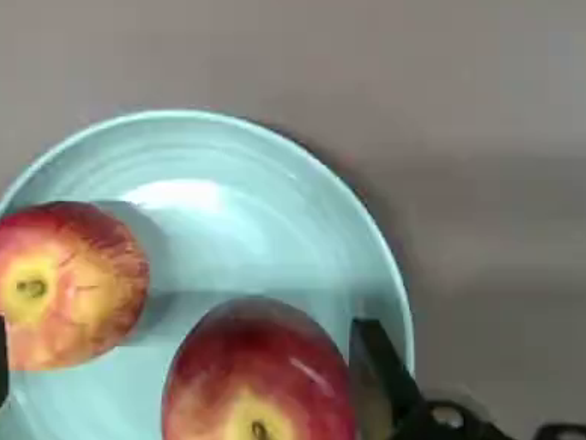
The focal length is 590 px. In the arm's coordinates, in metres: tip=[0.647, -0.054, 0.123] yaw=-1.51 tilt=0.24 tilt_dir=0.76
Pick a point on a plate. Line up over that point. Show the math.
Plate: at (234, 212)
Going straight down, the gripper lands at: (238, 261)
Offset right in the image: about -0.002 m
Offset up in the image: about 0.022 m
Image right, in the arm's axes = (cos(yaw), sin(yaw)) = (cos(-1.51), sin(-1.51)) = (0.061, -0.998)
Image up, in the arm's axes = (-sin(yaw), cos(yaw)) = (0.998, 0.061)
Move = offset right * image right + offset up * image up = -0.002 * (0.061, -0.998) + 0.022 * (0.998, 0.061) = (0.022, 0.003) m
Goal = tip + move = (0.647, -0.054) + (0.022, 0.003) = (0.669, -0.051) m
Length of the move = sqrt(0.022^2 + 0.003^2) = 0.022 m
Already lined up (within 0.02 m)? 0.022 >= 0.02, so no
